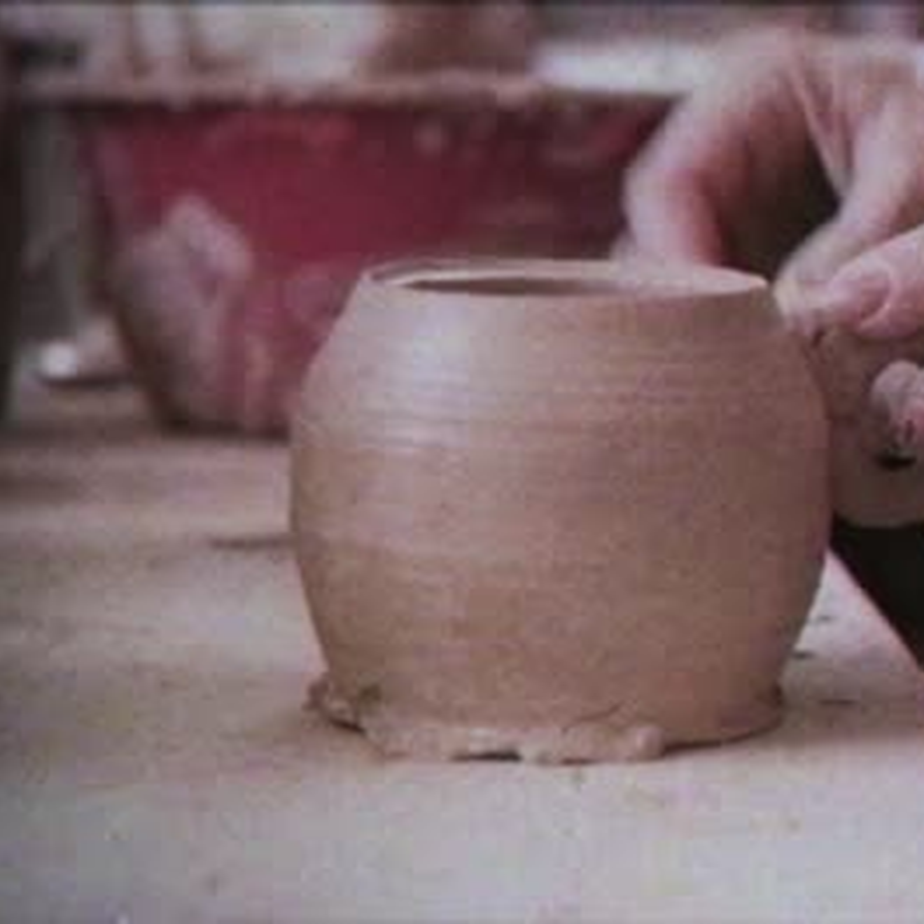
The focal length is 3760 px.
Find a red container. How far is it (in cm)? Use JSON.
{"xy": [323, 211], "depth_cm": 180.2}
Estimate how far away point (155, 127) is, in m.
1.812
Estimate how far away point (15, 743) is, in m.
1.171
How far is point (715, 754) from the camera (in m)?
1.186
